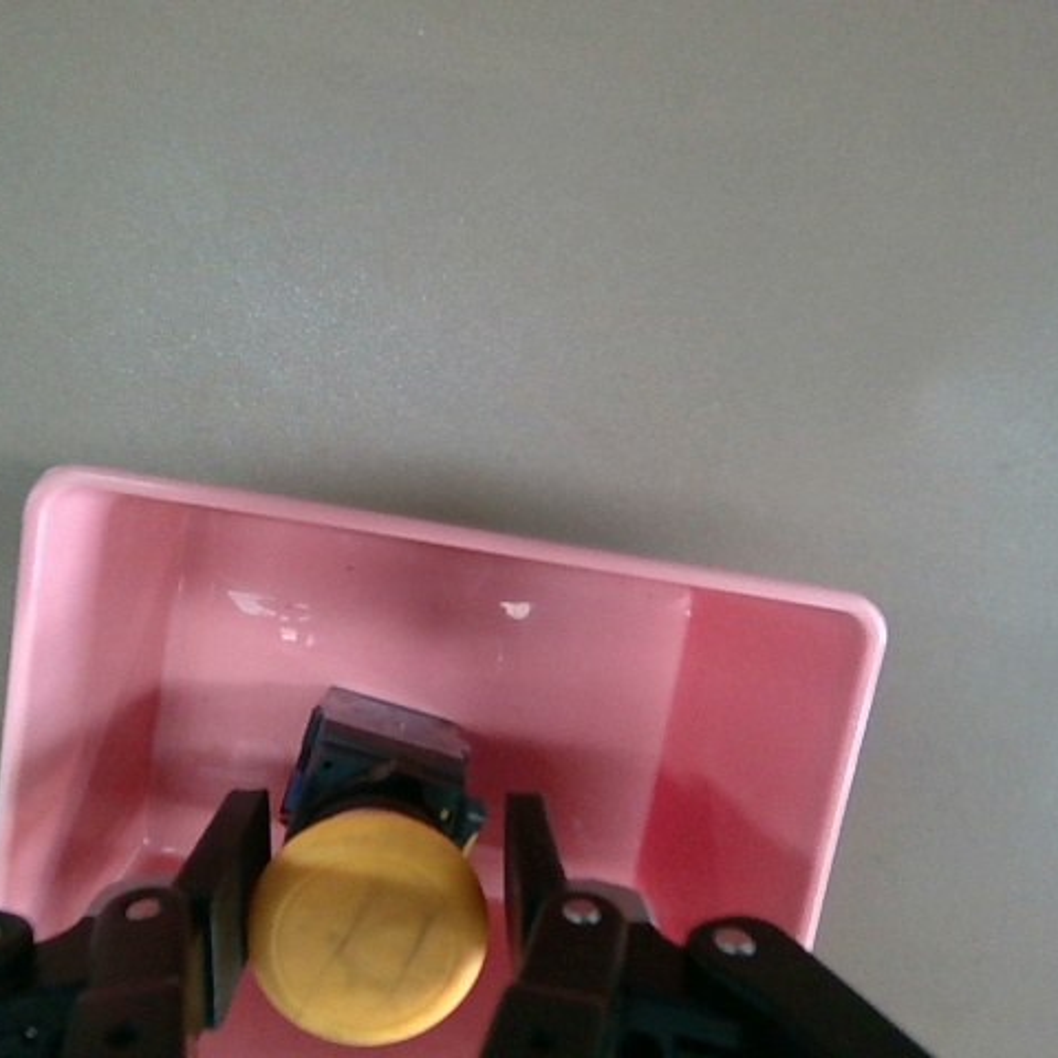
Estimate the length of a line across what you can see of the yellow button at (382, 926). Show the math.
Physical span ≈ 3.8 cm
Endpoints: (250, 926), (486, 926)
Span in pixels = 486 - 250 = 236 px
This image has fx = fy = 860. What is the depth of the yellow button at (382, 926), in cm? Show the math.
Depth = focal length · physical span / span in pixels = 860 · 3.8 / 236 = 13.8 cm
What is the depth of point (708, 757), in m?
0.197
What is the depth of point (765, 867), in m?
0.170
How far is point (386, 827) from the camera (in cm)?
13.9
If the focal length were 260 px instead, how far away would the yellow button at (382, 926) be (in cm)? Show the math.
Depth = focal length · physical span / span in pixels = 260 · 3.8 / 236 = 4.2 cm
